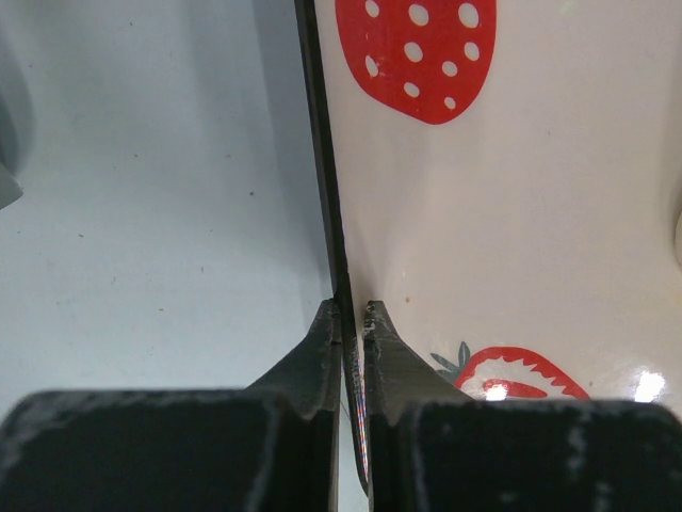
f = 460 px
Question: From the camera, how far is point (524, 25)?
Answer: 123 millimeters

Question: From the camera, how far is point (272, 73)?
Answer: 133 millimeters

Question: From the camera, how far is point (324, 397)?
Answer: 77 millimeters

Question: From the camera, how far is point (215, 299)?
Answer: 162 millimeters

